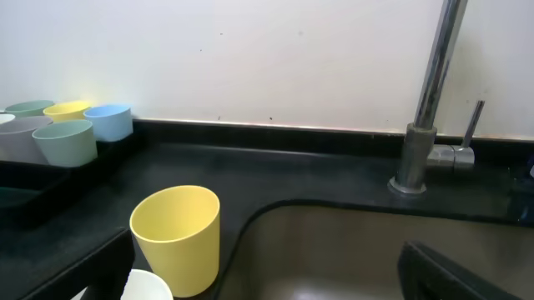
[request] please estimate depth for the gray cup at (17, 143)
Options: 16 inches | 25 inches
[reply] 16 inches
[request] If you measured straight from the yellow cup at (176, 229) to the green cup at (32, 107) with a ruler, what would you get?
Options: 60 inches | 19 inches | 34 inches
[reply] 19 inches
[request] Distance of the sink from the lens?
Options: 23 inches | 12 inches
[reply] 12 inches
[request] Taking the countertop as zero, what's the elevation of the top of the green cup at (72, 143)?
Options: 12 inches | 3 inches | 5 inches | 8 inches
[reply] 3 inches
